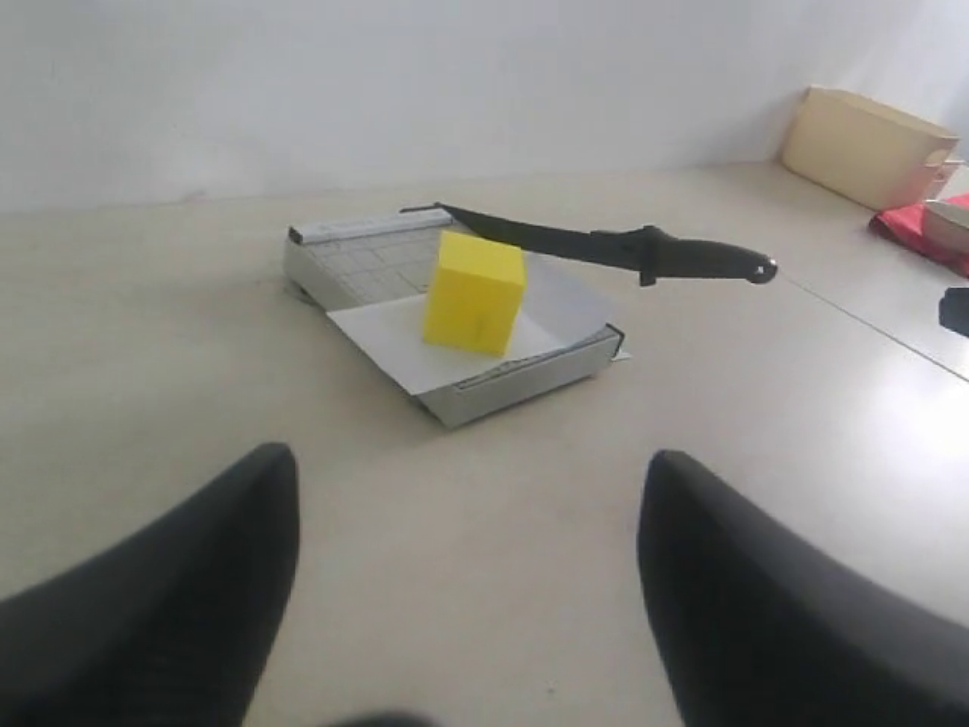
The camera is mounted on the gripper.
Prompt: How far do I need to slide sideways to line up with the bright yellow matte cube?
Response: 0.7 centimetres right

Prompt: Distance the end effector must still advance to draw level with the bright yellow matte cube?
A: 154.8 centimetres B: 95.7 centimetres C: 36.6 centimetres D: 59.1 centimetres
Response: C

